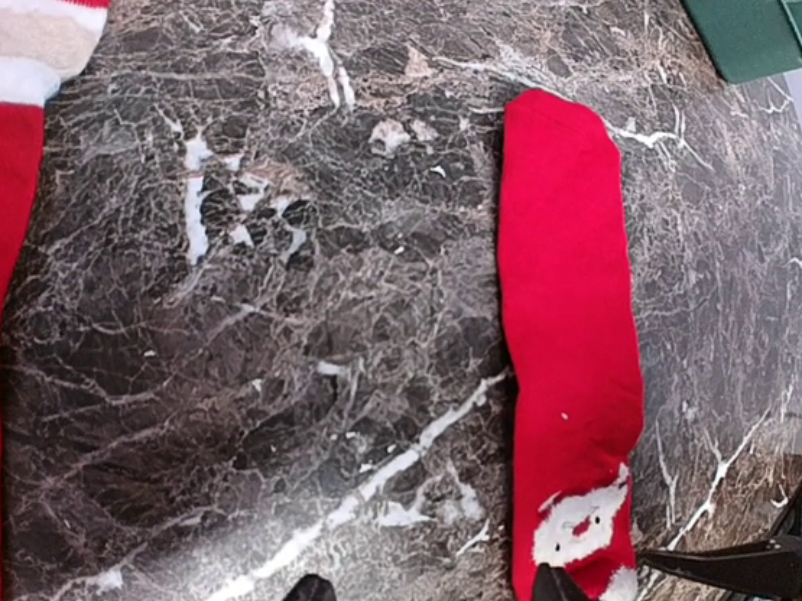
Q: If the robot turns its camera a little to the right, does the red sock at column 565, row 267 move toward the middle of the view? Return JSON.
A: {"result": "yes"}
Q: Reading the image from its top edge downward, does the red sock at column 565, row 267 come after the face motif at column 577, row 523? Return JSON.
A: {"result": "no"}
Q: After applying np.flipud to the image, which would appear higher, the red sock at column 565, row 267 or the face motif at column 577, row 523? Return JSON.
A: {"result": "the face motif"}
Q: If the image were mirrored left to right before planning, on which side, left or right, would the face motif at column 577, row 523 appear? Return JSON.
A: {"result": "left"}
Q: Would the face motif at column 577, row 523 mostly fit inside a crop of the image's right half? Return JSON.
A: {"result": "yes"}
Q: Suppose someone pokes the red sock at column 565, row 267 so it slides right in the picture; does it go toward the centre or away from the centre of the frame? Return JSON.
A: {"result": "away from the centre"}
